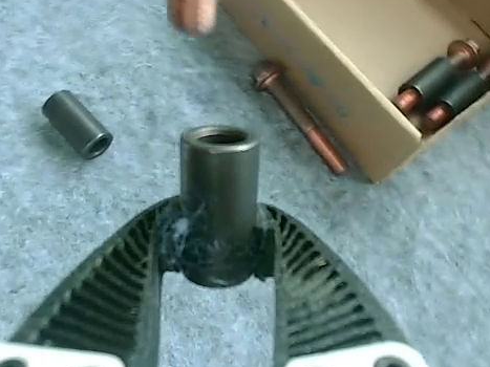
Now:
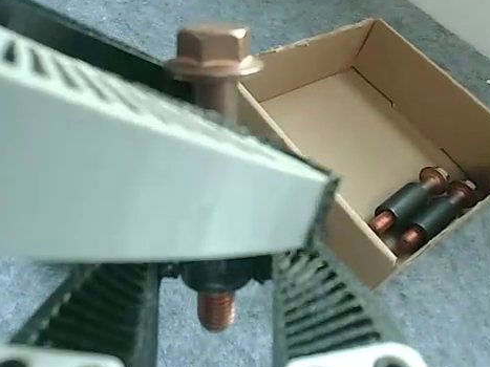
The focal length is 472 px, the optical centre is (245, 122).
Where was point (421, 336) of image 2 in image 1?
[443, 212]
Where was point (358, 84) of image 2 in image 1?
out of view
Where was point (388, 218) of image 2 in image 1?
[413, 96]
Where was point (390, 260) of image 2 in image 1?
[415, 137]
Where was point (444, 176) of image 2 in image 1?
[475, 50]
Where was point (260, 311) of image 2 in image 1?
[278, 195]
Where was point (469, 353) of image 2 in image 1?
out of view
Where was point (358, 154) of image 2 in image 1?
[380, 31]
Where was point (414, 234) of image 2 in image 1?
[440, 111]
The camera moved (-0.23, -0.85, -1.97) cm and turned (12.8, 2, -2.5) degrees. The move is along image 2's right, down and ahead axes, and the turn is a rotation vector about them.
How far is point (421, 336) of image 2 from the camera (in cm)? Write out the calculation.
Same point in image 1: (443, 212)
Lens distortion: small
Corrected for the turn = (443, 212) rotated by (-12.8, -2, 2.5) degrees = (431, 335)
Disparity in x = 431 - 421 = 10 px
Pixels from centre = 431 - 245 = 186 px
Depth = (focal length · move right - pixels from centre · move ahead) / disparity = (472 · (-0.23) - 186 · (-1.97)) / 10 = (-108.56 - (-366.42)) / 10 = 257.86 / 10 = 25.8 cm
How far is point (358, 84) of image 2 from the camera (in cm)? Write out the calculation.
Same point in image 1: out of view, so can't triangulate
Estimated depth ≈ 39.2 cm
